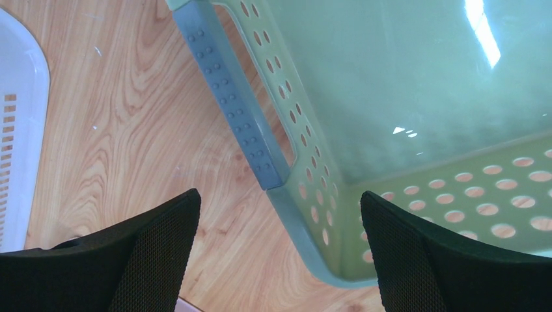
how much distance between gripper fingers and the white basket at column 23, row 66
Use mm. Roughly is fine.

About 222 mm.

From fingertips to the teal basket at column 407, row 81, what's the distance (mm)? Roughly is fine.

About 104 mm.

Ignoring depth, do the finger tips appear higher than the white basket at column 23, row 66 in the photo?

No.

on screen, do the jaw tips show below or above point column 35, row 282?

Above.

